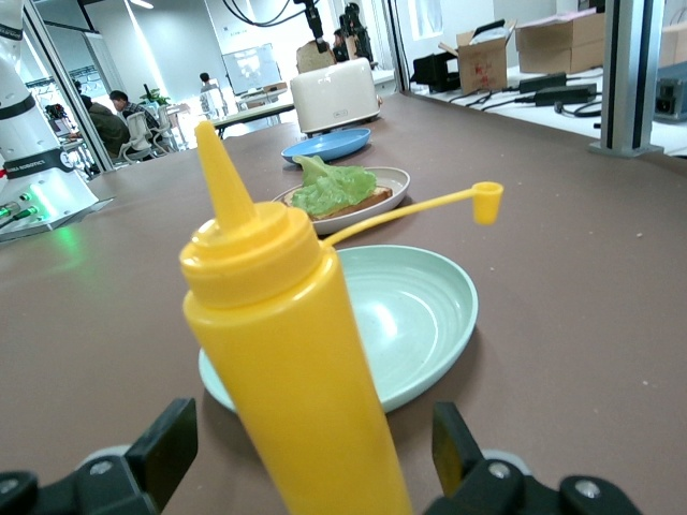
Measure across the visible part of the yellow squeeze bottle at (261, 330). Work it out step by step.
True size ≈ 4.2 cm
Edge pixels: (204, 348), (350, 305)
Size in the image = √((350 - 204)² + (348 - 305)²) = 152 px
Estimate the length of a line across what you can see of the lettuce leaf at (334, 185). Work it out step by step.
True size ≈ 9.5 cm
Edge pixels: (303, 185), (375, 187)
Size in the image = √((375 - 303)² + (187 - 185)²) = 72 px
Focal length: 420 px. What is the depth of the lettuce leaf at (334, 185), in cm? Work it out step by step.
Distance = focal length × true size / size in the image = 420 × 9.5 / 72 = 55.4 cm
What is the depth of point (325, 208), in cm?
49.6
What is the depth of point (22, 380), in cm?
36.5
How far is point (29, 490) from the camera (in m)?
0.10
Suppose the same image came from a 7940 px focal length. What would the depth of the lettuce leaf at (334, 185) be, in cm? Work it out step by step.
Distance = focal length × true size / size in the image = 7940 × 9.5 / 72 = 1047.6 cm
